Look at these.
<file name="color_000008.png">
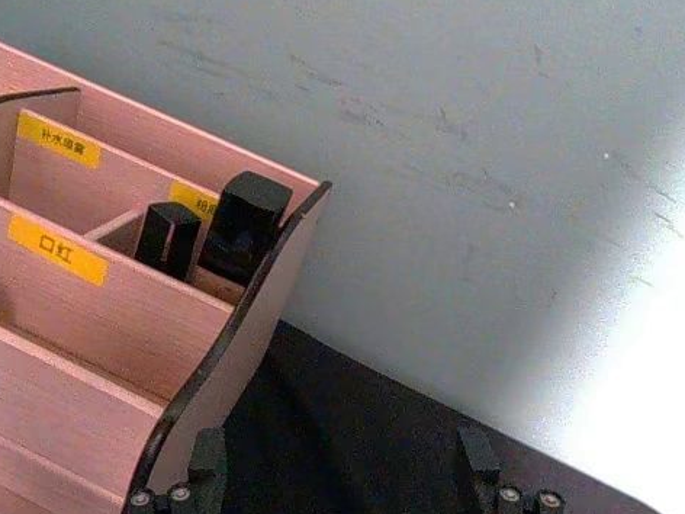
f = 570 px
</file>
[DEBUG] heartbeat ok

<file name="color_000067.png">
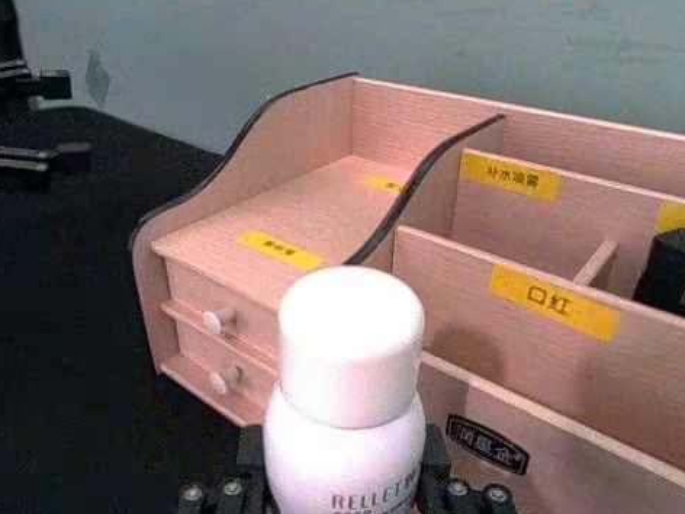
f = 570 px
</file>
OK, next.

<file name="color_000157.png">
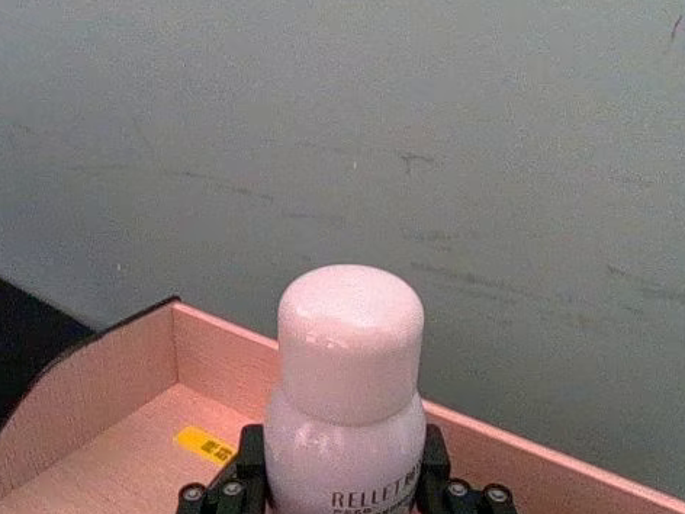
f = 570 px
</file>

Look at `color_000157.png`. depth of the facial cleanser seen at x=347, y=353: 11.8 cm.
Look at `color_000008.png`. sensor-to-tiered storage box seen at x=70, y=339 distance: 26.3 cm.
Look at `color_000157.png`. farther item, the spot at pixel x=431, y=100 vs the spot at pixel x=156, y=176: The spot at pixel x=156, y=176.
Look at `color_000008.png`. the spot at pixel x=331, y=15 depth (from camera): 37.2 cm.
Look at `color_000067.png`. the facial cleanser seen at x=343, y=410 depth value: 12.1 cm.
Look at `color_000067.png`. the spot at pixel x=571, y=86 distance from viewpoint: 37.9 cm.
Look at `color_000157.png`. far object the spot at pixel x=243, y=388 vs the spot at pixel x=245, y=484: The spot at pixel x=243, y=388.
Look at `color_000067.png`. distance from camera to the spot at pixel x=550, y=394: 24.3 cm.
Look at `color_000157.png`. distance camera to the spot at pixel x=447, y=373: 33.6 cm.
